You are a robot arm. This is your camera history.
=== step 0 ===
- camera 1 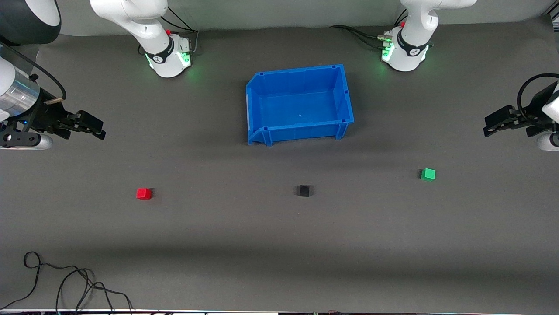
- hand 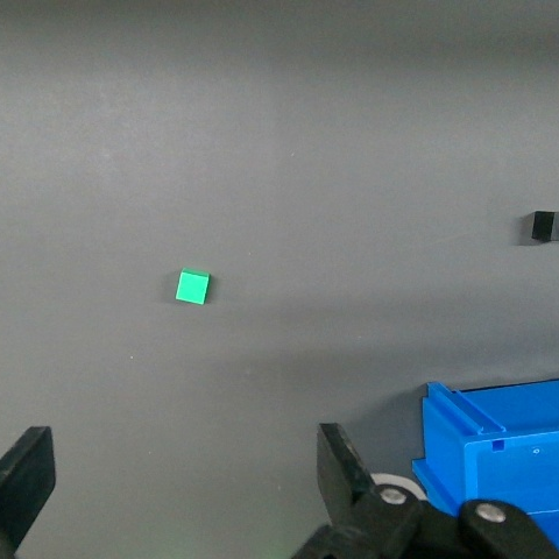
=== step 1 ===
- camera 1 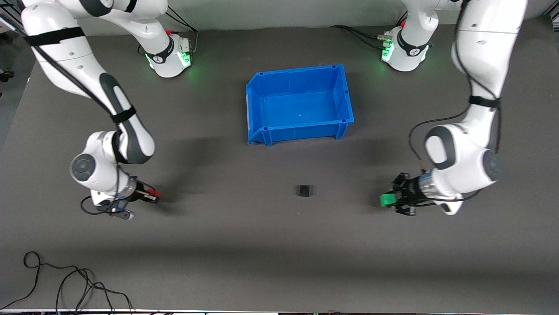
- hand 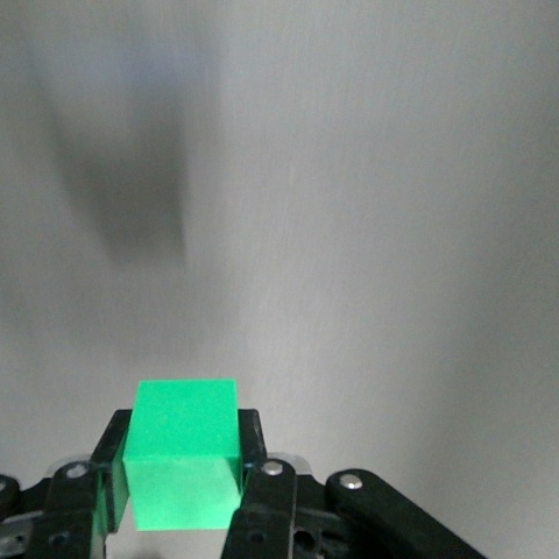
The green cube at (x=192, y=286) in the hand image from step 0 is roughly 3.9 centimeters across.
